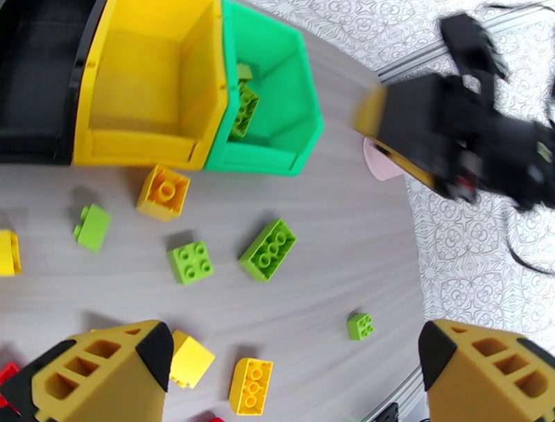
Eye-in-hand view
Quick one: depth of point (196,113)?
~24.3cm
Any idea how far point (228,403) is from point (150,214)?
~20.6cm
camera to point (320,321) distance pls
~36.3cm
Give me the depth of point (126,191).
~23.1cm
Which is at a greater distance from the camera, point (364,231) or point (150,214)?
point (364,231)
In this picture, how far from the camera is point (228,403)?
~24.4cm
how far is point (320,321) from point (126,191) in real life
~28.2cm
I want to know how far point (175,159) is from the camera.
~23.2cm
